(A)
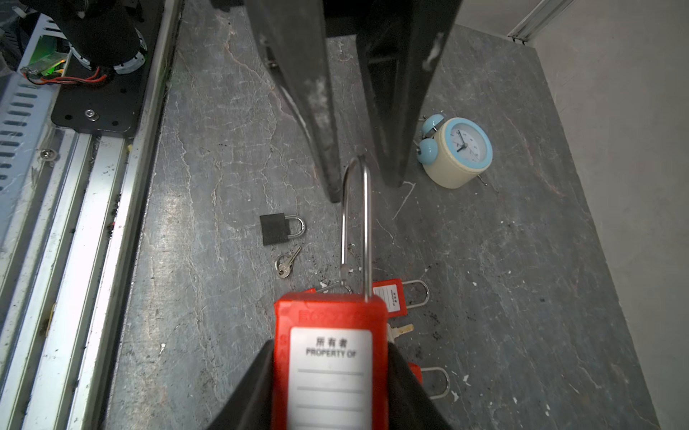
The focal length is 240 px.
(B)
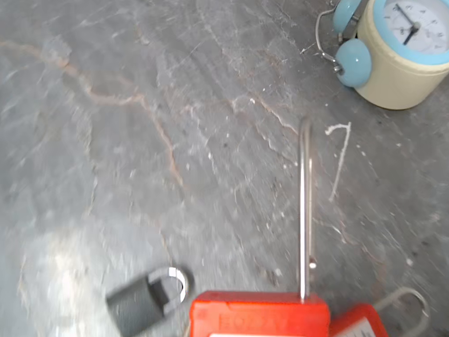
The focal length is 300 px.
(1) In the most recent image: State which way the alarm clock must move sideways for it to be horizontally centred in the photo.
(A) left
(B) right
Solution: A
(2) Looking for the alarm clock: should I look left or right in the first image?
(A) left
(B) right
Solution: B
